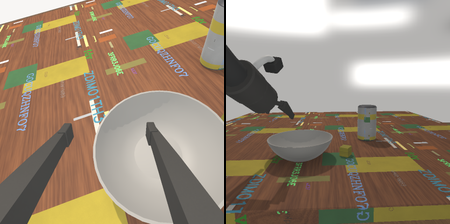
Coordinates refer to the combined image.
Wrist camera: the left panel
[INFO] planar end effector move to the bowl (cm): right by 3.2, then down by 9.3
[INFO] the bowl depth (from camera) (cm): 22.0
